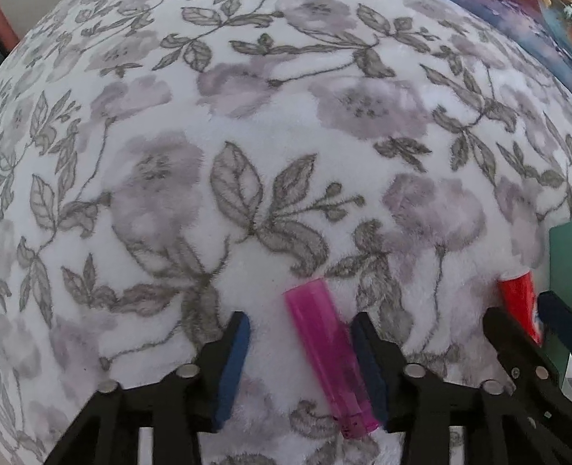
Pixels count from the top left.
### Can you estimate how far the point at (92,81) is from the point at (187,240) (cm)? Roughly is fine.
about 17 cm

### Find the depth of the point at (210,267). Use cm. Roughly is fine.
about 13 cm

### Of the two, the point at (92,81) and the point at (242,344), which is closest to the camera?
the point at (242,344)

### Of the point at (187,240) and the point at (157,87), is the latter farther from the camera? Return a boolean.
true

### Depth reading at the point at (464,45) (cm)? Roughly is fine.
about 18 cm

